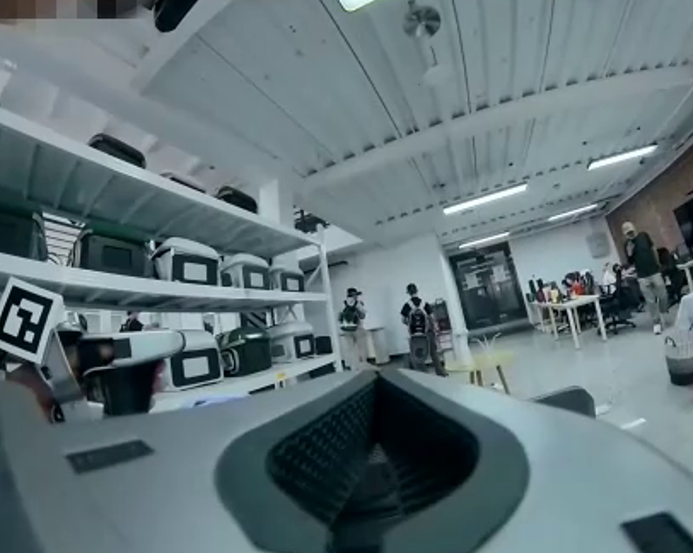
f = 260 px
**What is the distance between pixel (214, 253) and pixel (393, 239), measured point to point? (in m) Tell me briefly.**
The distance is about 4.11 m.

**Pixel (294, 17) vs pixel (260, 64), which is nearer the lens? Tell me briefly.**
Pixel (294, 17).

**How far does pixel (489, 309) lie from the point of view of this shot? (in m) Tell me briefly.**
Maybe 4.88 m.

